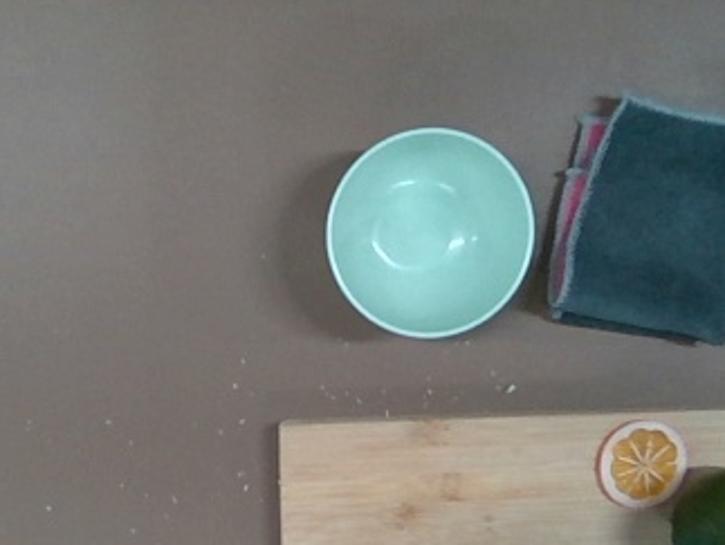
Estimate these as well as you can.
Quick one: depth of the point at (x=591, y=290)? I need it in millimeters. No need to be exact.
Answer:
555 millimetres
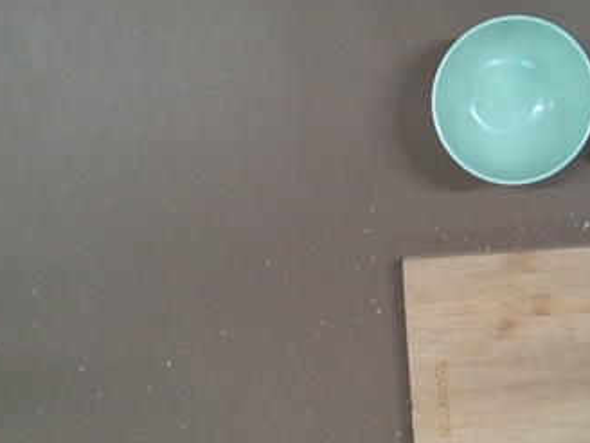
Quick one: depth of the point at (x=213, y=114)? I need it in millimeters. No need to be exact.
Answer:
570 millimetres
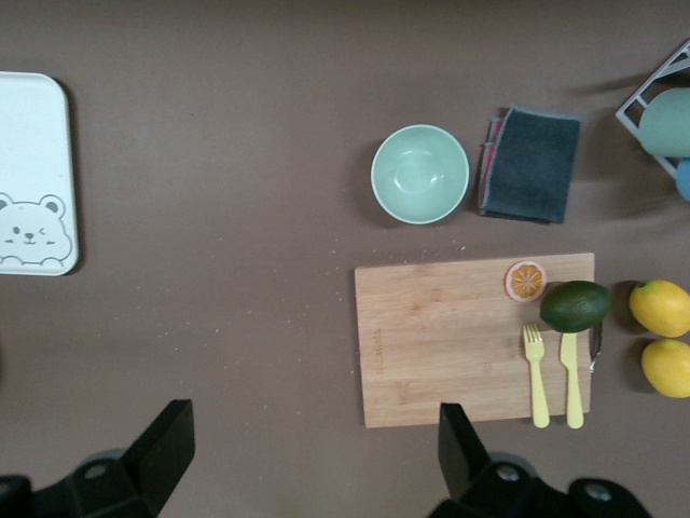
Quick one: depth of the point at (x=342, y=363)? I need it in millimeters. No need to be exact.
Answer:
605 millimetres
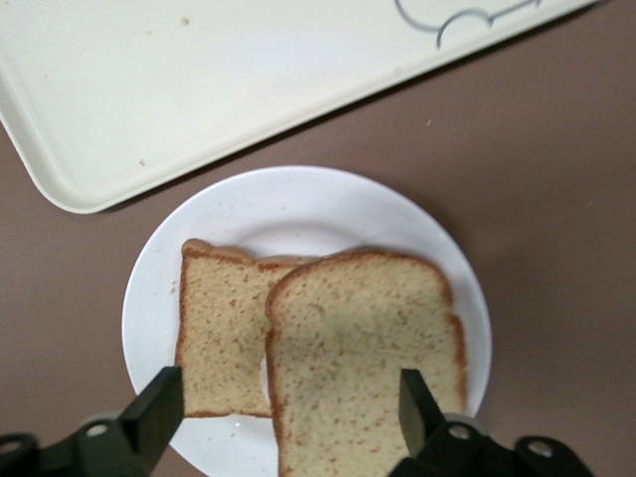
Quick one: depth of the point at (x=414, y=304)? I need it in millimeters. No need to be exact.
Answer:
206 millimetres
